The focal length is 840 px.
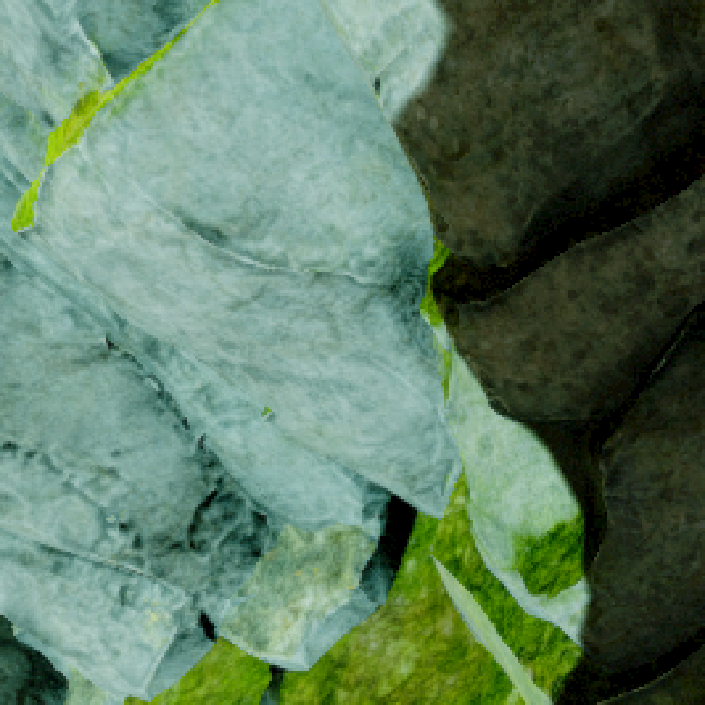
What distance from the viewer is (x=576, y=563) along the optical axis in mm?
3600

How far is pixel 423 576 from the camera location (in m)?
6.16

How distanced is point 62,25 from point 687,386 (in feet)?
11.3

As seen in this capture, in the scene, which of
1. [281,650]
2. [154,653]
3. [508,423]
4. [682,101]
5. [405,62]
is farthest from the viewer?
[154,653]

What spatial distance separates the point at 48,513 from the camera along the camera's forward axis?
6.37 metres

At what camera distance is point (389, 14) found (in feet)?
9.40

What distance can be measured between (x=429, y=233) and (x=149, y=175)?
52.9 inches

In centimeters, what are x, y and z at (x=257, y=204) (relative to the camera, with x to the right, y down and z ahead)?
(-42, -70, 422)

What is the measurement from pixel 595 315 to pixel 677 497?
0.84 meters

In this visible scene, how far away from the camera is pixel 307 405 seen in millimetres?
5515

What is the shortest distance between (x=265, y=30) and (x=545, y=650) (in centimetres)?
323

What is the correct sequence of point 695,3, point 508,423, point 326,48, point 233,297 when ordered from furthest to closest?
point 233,297 → point 326,48 → point 508,423 → point 695,3

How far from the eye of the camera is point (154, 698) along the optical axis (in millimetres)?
6805

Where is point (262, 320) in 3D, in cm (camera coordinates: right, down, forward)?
(-44, -16, 473)

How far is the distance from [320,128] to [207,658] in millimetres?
4354

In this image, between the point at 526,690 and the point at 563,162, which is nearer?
the point at 563,162

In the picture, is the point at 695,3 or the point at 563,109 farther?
the point at 563,109

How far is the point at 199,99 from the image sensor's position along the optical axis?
4.10 metres

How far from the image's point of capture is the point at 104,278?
4937mm

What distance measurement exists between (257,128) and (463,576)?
2.61m

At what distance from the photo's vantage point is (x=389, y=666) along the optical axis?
5700mm

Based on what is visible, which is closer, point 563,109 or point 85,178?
point 563,109

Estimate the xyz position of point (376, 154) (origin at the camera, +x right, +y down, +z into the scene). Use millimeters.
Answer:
(148, -972, 4236)
